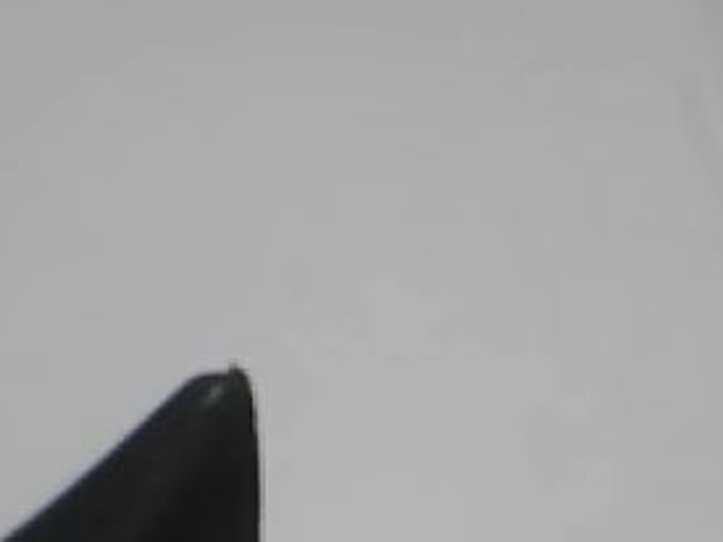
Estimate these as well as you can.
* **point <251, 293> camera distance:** 447 millimetres.
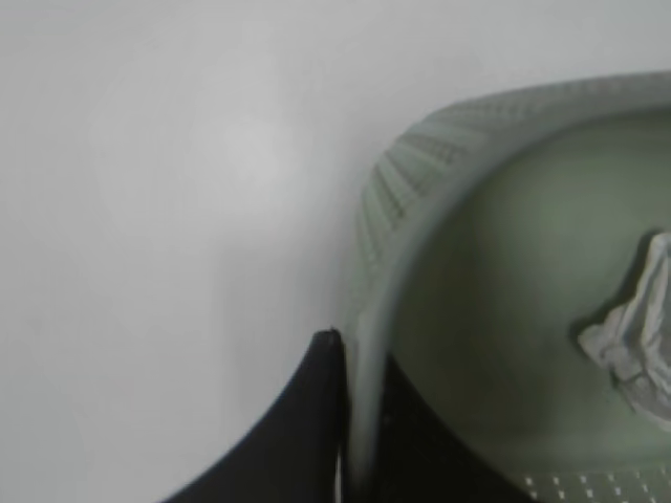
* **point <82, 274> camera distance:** 236 millimetres.
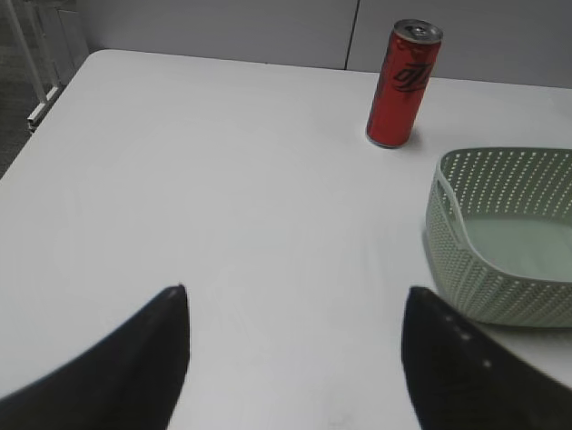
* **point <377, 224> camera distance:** 482 millimetres.
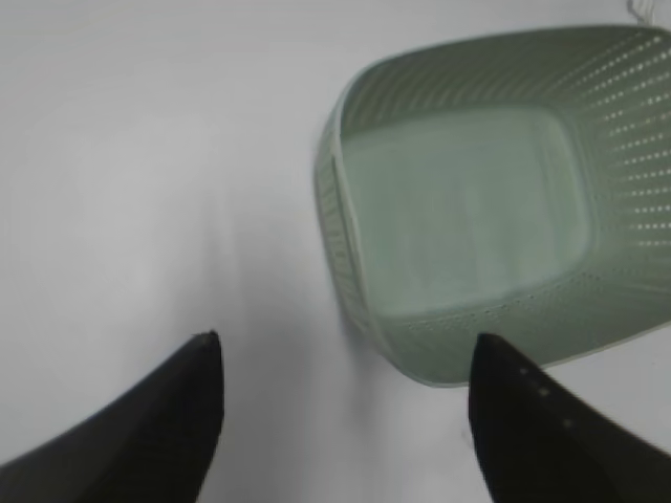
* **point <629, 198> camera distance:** 314 millimetres.
